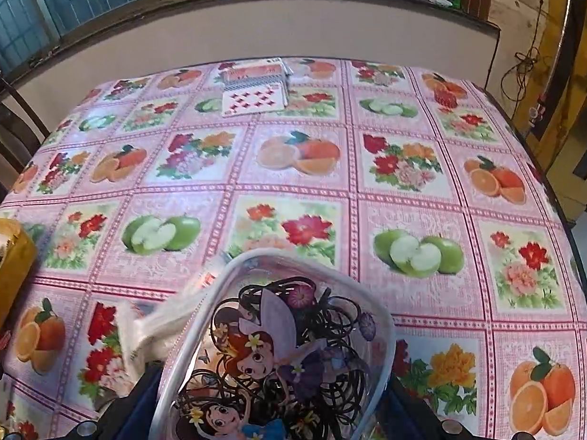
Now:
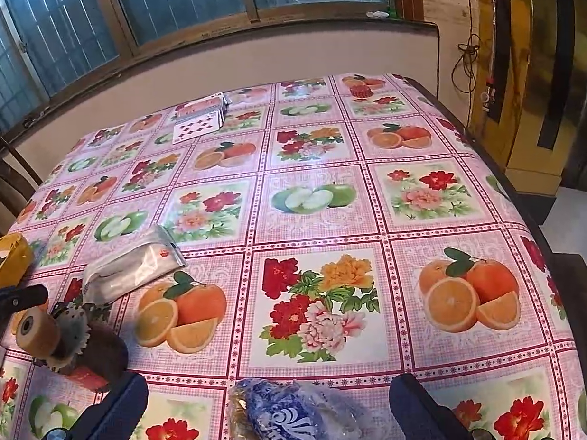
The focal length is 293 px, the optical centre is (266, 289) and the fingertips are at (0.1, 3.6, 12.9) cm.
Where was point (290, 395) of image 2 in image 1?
out of view
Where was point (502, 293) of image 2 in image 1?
[563, 400]
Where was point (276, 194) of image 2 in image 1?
[377, 235]
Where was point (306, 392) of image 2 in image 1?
out of view
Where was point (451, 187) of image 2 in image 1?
[544, 268]
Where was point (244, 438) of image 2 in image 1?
out of view
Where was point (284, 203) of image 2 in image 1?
[388, 253]
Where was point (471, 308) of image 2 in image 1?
[541, 415]
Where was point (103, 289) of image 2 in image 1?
[156, 348]
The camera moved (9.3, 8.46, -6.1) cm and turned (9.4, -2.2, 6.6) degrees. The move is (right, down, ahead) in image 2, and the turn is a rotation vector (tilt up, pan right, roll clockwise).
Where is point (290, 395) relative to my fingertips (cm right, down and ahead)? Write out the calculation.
In image 1: out of view, so can't triangulate
Estimated depth ≈ 16.2 cm
Right of the camera ≈ 1.4 cm
Down from the camera ≈ 6.2 cm
Offset = (right, down, depth) − fingertips = (1.4, 6.2, 16.2) − (0.1, 3.6, 12.9) = (1.3, 2.6, 3.3) cm
If I closed now, would that point be between the fingertips? no
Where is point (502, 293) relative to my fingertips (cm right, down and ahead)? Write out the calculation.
In image 1: (563, 400)
Lens distortion: too large to triangulate
Estimated depth ≈ 17.4 cm
Right of the camera ≈ 18.4 cm
Down from the camera ≈ 0.3 cm
Offset = (right, down, depth) − fingertips = (18.4, 0.3, 17.4) − (0.1, 3.6, 12.9) = (18.3, -3.3, 4.5) cm
If I closed now, would that point be between the fingertips? no
